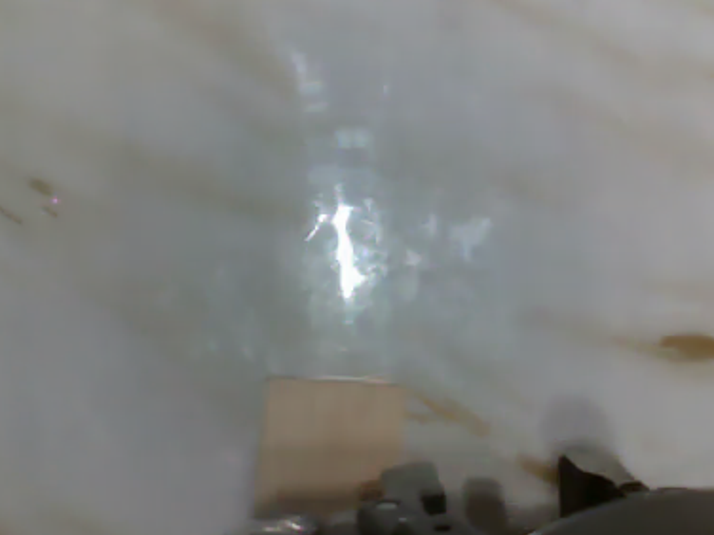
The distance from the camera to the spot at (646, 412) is 35 cm.
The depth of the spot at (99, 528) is 33 cm.
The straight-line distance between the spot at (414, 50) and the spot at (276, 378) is 15 cm.
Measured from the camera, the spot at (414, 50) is 36 cm away.
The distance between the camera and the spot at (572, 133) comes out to 36 cm.
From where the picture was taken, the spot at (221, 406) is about 34 cm away.
